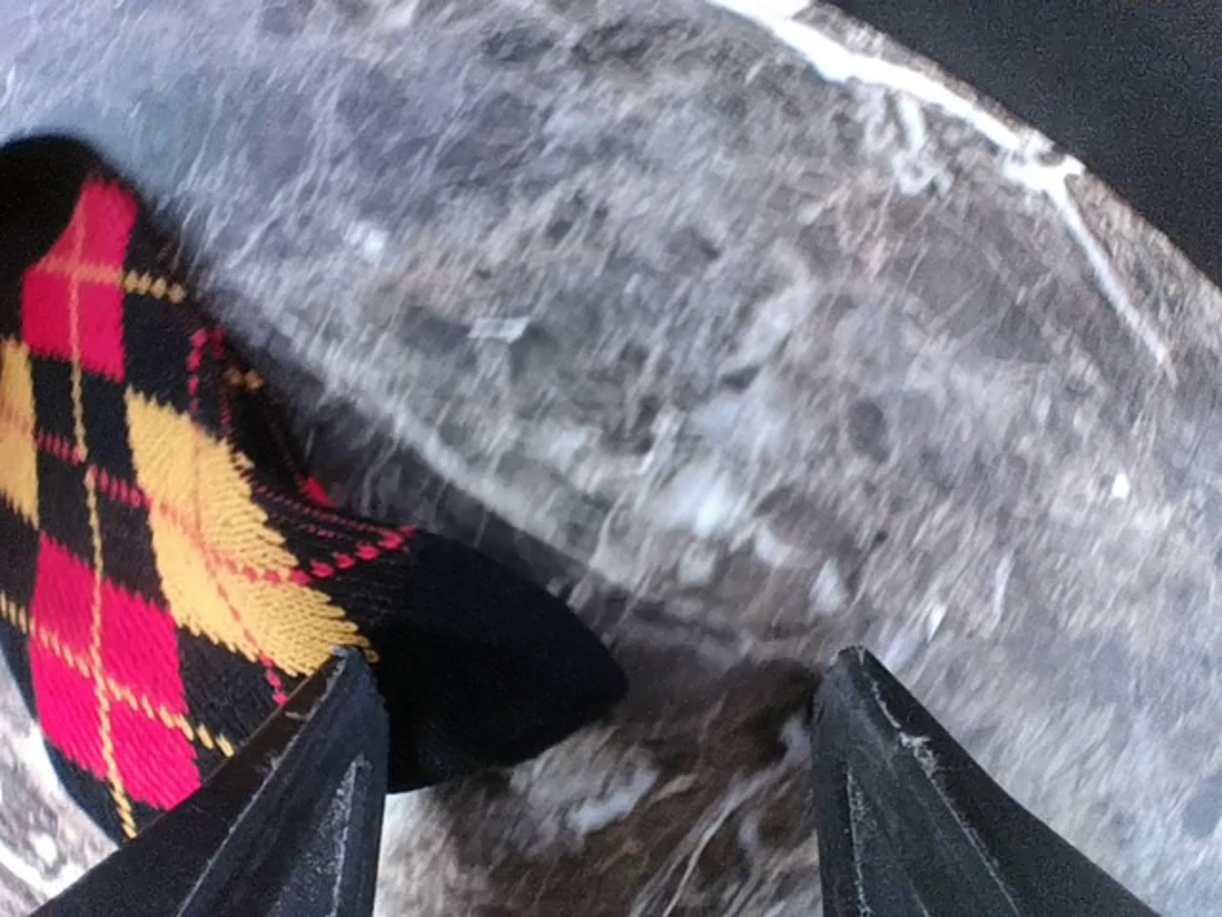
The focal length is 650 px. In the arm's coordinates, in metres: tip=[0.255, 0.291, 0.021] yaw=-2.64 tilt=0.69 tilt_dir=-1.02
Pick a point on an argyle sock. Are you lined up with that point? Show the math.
Argyle sock: at (184, 574)
Spot straight below the gripper: (604, 671)
Gap right in the image ≈ -0.063 m
Gap up in the image ≈ 0.013 m
Image right, in the arm's axes = (cos(yaw), sin(yaw)) = (cos(-2.64), sin(-2.64)) = (-0.877, -0.481)
Image up, in the arm's axes = (-sin(yaw), cos(yaw)) = (0.481, -0.877)
Move = gap right * image right + gap up * image up = -0.063 * (-0.877, -0.481) + 0.013 * (0.481, -0.877) = (0.062, 0.019) m
Goal = tip + move = (0.255, 0.291) + (0.062, 0.019) = (0.317, 0.310) m
Length of the move = sqrt(0.062^2 + 0.019^2) = 0.065 m
Lined up (within 0.02 m)? 0.065 >= 0.02, so no
